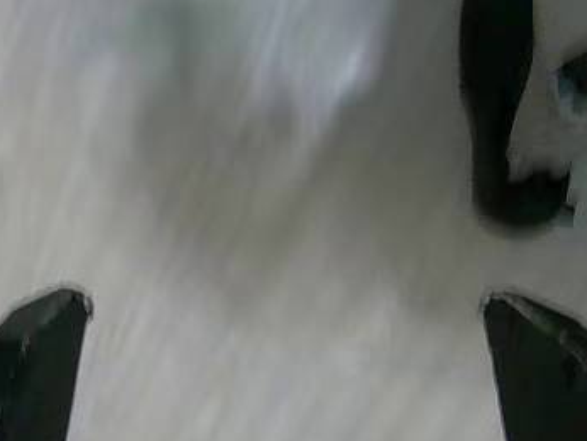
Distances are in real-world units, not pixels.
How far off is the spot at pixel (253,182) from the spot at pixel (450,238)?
14.0 centimetres
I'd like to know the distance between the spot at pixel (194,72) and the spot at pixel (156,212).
10.4 centimetres
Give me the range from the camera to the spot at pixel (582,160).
46.4 centimetres
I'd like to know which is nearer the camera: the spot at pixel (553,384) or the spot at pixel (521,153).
the spot at pixel (553,384)
